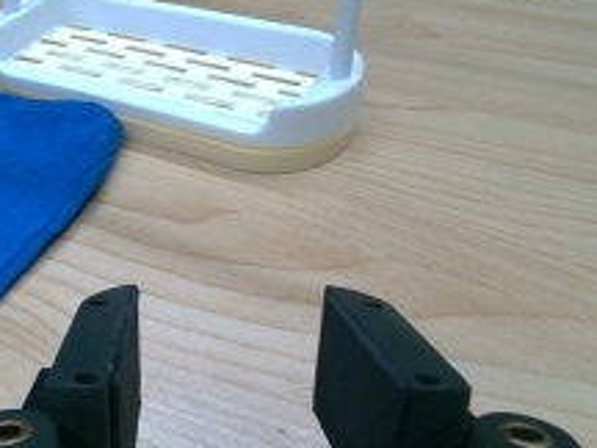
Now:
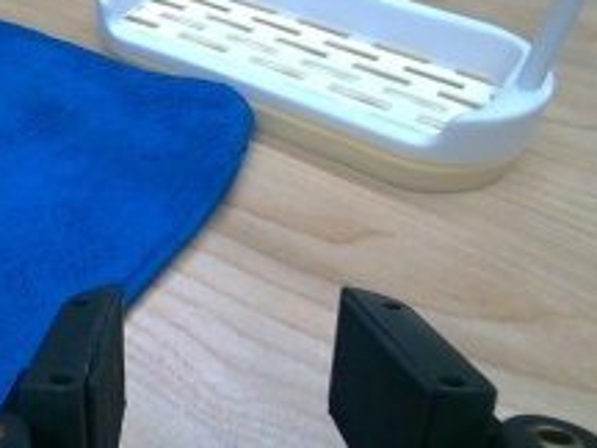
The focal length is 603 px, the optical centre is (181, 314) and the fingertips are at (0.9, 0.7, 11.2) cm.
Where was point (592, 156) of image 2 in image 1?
[416, 130]
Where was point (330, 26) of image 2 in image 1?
[191, 46]
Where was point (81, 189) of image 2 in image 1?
out of view
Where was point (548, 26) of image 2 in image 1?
[339, 21]
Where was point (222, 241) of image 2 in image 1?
[90, 231]
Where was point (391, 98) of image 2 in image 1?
[236, 99]
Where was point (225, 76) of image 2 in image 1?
[97, 96]
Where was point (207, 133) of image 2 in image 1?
[76, 144]
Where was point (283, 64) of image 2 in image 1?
[147, 82]
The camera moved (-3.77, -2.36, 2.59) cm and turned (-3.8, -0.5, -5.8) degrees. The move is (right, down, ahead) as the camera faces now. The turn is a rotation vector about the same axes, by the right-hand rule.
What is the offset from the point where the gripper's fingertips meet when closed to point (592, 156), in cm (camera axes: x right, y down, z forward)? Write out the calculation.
Same point in image 1: (416, 130)
Lens distortion: small
Without the rotation = (416, 130) rotated by (3.8, 0.5, 5.8) degrees = (447, 111)
Disparity in x = 447 - 592 = -145 px
Pixels from centre = 447 - 181 = 266 px
Depth = (focal length * move right - pixels from centre * move ahead) / disparity = (603 * (-3.77) - 266 * 2.59) / (-145) = (-2273.31 - 688.94) / (-145) = -2962.25 / (-145) = 20.4 cm
Right of the camera: about 14.1 cm
Down from the camera: about -5.4 cm
From the fingertips = (right, down, depth) - fingertips = (14.1, -5.4, 20.4) - (0.9, 0.7, 11.2) = (13.2, -6.1, 9.2) cm
Between the fingers? no
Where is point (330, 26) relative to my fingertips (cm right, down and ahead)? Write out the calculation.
Same point in image 1: (191, 46)
Lens distortion: small
Without the rotation = (191, 46) rotated by (3.8, 0.5, 5.8) degrees = (227, -1)
Disparity in x = 227 - 330 = -103 px
Pixels from centre = 227 - 181 = 46 px
Depth = (focal length * move right - pixels from centre * move ahead) / disparity = (603 * (-3.77) - 46 * 2.59) / (-103) = (-2273.31 - 119.14) / (-103) = -2392.45 / (-103) = 23.2 cm
Right of the camera = (x - centre x) * depth / focal length = (330 - 181) * 23.2 / 603 = 5.7 cm
Down from the camera = (y - centre y) * depth / focal length = (26 - 314) * 23.2 / 603 = -11.1 cm
From the fingertips = (right, down, depth) - fingertips = (5.7, -11.1, 23.2) - (0.9, 0.7, 11.2) = (4.8, -11.8, 12.0) cm
Between the fingers? no
